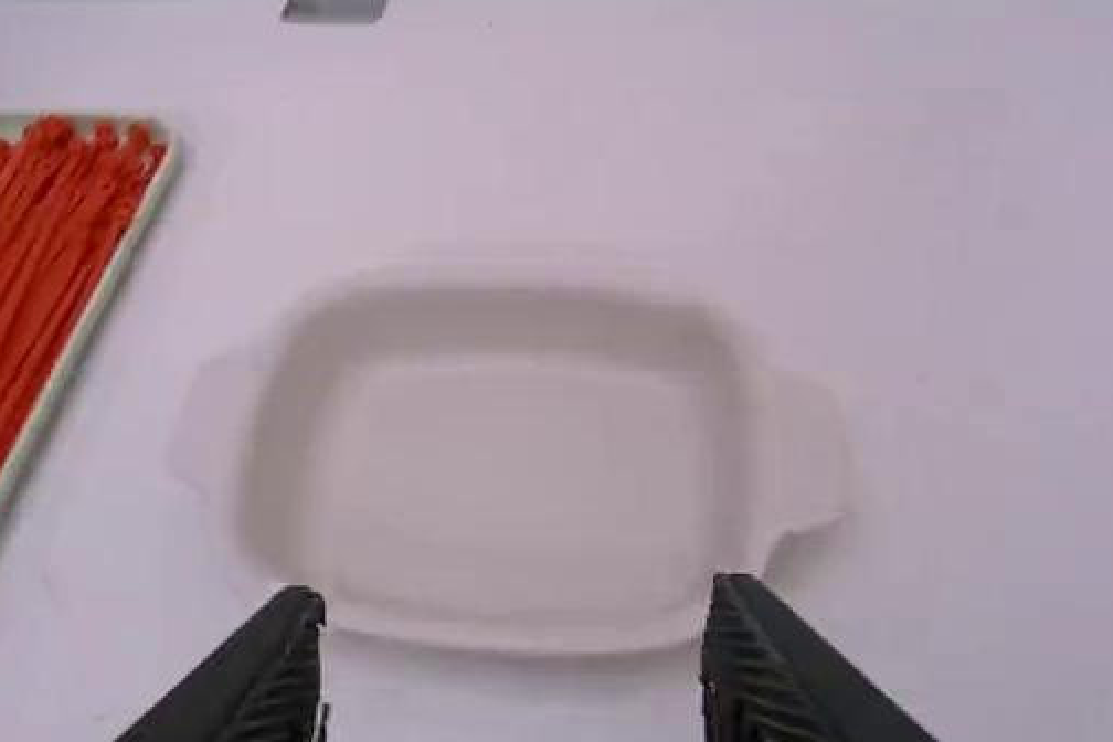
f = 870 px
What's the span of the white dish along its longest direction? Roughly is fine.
22 cm
